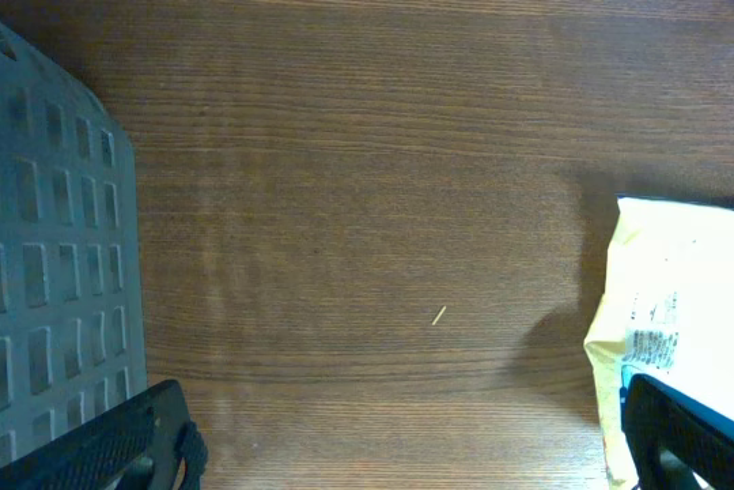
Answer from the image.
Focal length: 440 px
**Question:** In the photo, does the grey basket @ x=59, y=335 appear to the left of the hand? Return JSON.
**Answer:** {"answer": true}

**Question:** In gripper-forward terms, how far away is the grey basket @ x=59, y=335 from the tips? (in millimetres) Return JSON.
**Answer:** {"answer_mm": 104}

